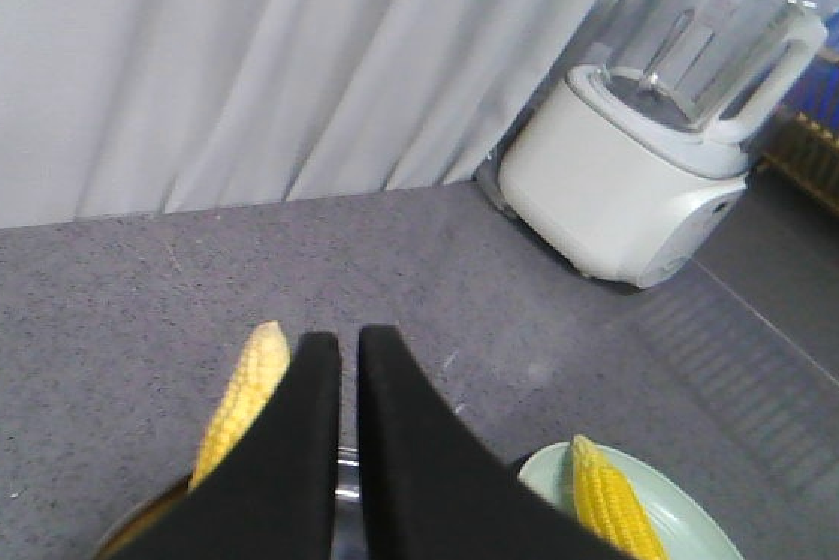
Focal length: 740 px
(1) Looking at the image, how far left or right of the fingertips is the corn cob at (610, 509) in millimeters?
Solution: 175mm right.
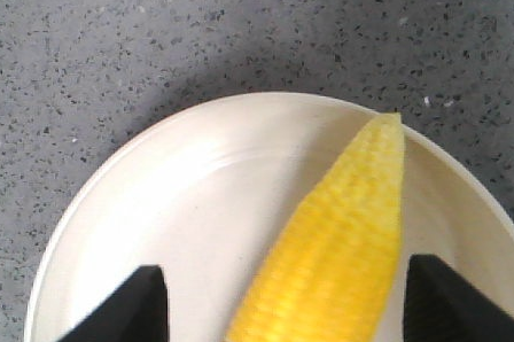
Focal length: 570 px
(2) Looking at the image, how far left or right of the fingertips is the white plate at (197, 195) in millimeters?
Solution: 35mm left.
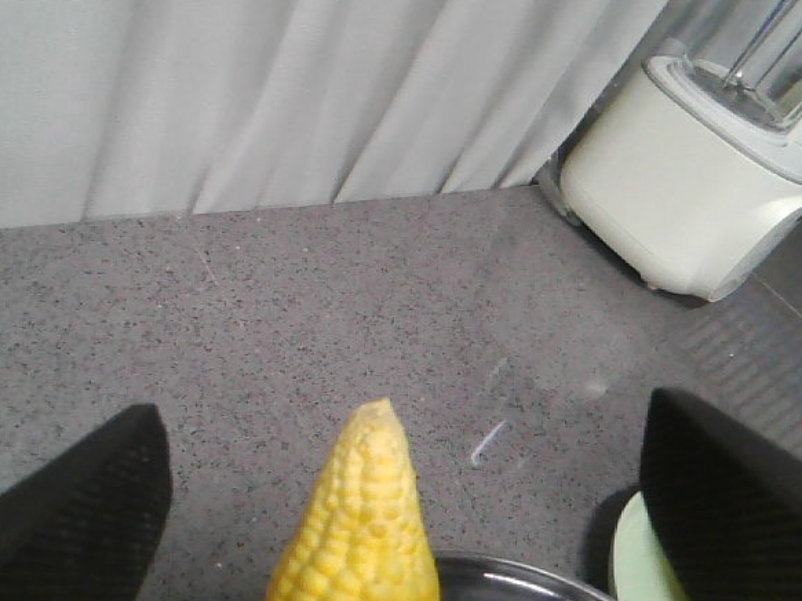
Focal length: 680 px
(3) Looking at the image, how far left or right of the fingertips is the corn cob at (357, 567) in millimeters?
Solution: 11mm left.
